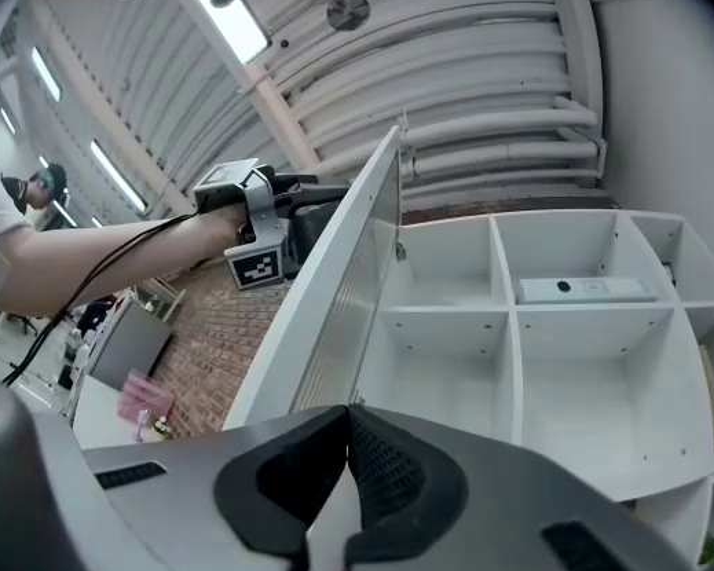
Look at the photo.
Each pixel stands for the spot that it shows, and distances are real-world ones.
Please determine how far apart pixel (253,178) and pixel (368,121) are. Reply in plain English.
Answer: A string stretched from pixel (253,178) to pixel (368,121) would measure 1.51 metres.
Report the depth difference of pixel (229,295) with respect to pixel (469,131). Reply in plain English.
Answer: The additional distance from the camera to pixel (229,295), beyond pixel (469,131), is 0.92 metres.
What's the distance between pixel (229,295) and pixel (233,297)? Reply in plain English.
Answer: A string stretched from pixel (229,295) to pixel (233,297) would measure 0.12 metres.
